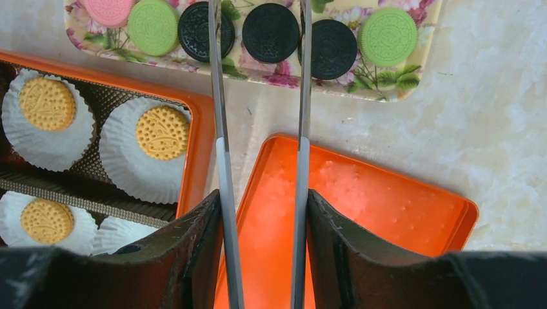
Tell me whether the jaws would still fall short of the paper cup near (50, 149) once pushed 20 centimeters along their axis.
No
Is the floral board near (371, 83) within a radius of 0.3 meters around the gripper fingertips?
Yes
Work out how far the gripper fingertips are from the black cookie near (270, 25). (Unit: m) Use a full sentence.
The black cookie near (270, 25) is located 0.143 meters from the end effector's fingertips.
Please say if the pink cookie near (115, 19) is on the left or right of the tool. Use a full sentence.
Relative to my fingers, the pink cookie near (115, 19) is on my left.
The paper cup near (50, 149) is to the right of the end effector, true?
No
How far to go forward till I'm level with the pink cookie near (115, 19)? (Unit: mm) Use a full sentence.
The approach-axis offset between the TCP and the pink cookie near (115, 19) is 158 millimeters.
